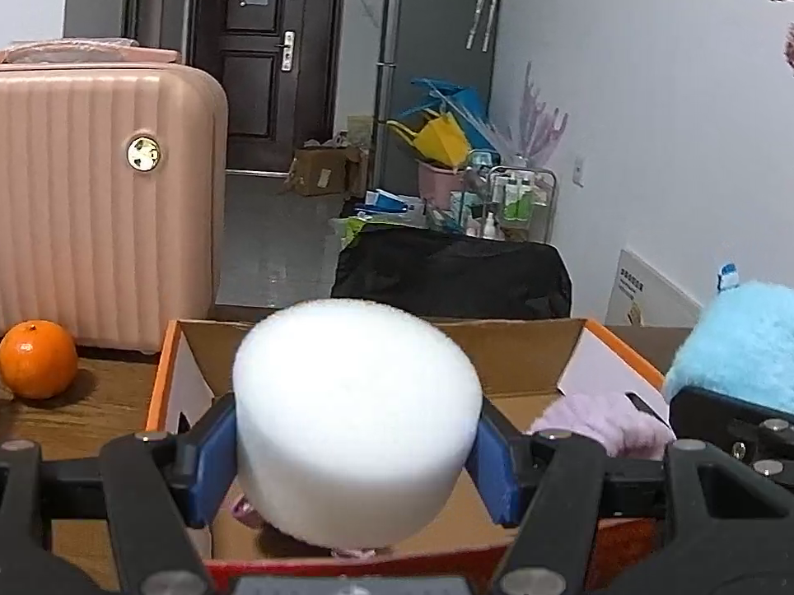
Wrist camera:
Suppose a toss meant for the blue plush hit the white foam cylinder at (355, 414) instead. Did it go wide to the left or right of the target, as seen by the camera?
Left.
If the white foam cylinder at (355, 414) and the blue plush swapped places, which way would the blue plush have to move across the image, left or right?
Left.
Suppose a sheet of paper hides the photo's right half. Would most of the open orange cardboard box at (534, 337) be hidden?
Yes.
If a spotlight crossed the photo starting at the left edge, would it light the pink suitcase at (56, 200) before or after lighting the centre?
Before.
